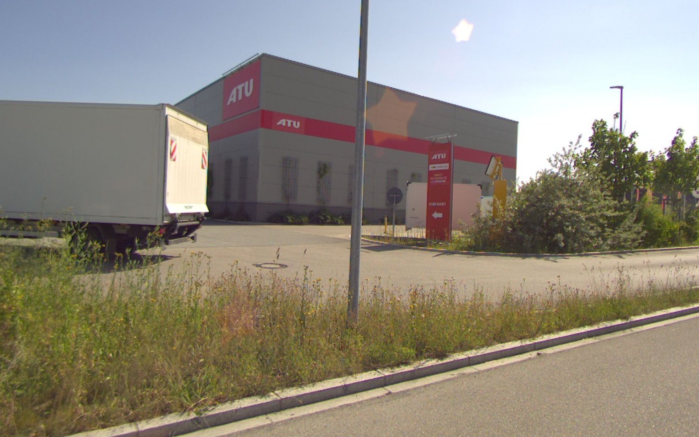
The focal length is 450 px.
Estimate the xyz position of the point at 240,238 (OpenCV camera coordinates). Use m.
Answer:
(-3.59, 0.64, 14.78)

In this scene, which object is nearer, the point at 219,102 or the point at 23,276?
the point at 23,276

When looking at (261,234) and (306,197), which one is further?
(306,197)

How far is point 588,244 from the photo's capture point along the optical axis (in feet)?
51.4

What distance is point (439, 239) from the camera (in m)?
16.9

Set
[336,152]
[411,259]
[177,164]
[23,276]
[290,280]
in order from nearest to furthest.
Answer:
[23,276] < [290,280] < [177,164] < [411,259] < [336,152]

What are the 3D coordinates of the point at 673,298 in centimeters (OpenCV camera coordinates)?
(517, 122, 741)

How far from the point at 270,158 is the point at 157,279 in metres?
18.5

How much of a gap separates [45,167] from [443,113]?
29.7m

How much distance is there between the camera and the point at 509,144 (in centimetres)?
4004

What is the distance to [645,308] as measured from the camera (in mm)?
6723

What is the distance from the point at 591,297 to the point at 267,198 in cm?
2075

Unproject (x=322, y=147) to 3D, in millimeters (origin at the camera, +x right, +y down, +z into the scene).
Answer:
(-1706, -4229, 27849)

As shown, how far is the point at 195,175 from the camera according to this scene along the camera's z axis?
10.2 metres

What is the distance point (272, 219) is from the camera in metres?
25.3

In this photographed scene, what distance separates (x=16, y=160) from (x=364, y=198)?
22.5 metres

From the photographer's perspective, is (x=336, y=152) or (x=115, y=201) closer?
(x=115, y=201)

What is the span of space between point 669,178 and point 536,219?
1355 cm

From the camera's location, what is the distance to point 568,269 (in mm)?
11025

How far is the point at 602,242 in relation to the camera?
53.1 feet

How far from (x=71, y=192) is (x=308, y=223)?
16.6 m

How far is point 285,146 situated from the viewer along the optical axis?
26330mm

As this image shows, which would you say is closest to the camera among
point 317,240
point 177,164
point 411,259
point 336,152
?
point 177,164
